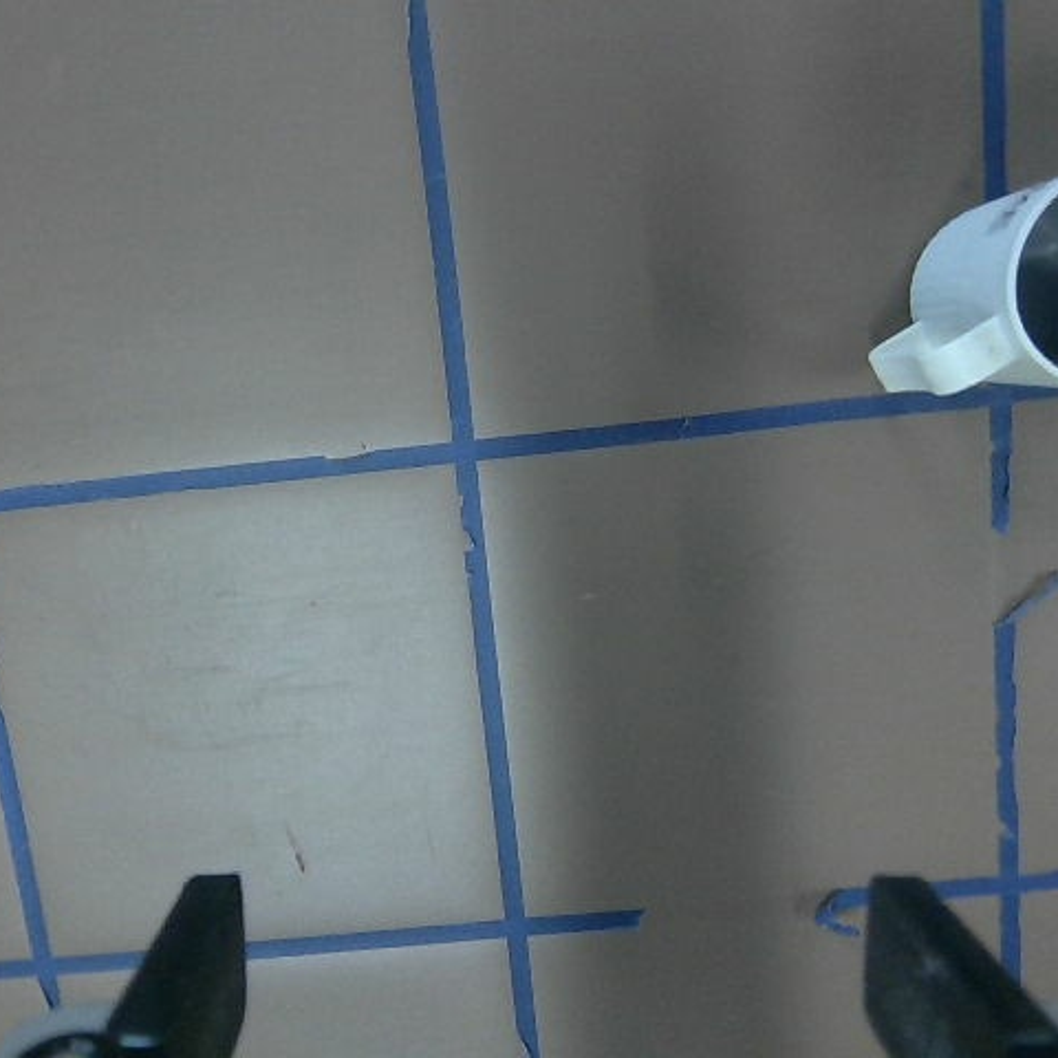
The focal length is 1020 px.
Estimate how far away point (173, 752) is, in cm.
49.9
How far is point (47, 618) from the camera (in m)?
0.489
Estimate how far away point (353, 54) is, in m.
0.439
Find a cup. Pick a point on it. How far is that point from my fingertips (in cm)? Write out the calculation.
Where the fingertips would meet: pixel (548, 899), depth ≈ 16.0 cm
Cup: pixel (1043, 287), depth ≈ 44.5 cm
Ahead = object depth - fingertip depth = 44.5 - 16.0 = 28.5 cm
Right of the fingertips ≈ 23.8 cm
Down from the fingertips ≈ -16.5 cm
Straight-line distance = √(ahead² + right² + down²) = √(28.5² + 23.8² + (-16.5)²) = 40.6 cm
